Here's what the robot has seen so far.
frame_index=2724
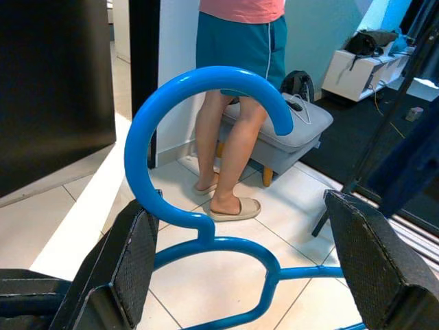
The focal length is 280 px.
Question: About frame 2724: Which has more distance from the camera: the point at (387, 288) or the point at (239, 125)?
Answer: That's the point at (239, 125).

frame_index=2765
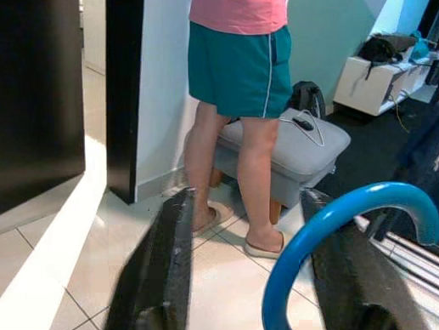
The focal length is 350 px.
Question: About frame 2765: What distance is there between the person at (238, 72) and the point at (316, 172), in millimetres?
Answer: About 509 mm, straight-line.

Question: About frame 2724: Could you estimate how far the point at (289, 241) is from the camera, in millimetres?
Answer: About 1106 mm from the camera.

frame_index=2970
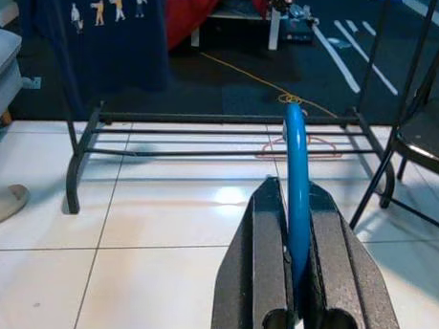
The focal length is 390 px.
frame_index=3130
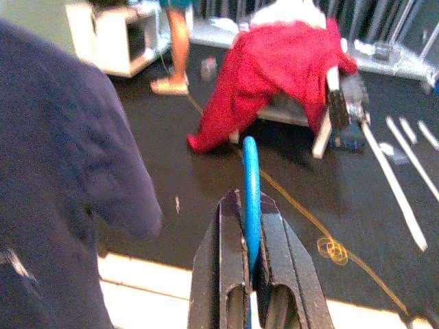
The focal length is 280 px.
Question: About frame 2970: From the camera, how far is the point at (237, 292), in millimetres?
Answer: Around 72 mm.

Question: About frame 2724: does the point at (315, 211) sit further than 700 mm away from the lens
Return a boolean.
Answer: True

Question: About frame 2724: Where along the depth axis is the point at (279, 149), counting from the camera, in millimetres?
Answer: 1185 mm.

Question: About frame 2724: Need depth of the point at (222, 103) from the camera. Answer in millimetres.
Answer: Approximately 1062 mm.

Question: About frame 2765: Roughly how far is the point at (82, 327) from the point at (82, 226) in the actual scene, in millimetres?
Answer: About 369 mm apart.

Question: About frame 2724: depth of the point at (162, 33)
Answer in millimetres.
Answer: 1024 mm.

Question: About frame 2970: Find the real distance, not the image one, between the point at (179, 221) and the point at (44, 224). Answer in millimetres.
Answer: Approximately 357 mm.

